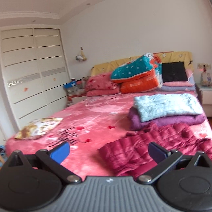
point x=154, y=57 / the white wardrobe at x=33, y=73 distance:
2.22 metres
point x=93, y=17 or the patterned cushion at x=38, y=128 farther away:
point x=93, y=17
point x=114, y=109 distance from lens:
1.12 metres
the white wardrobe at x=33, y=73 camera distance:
2.12 metres
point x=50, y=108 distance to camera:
2.43 metres
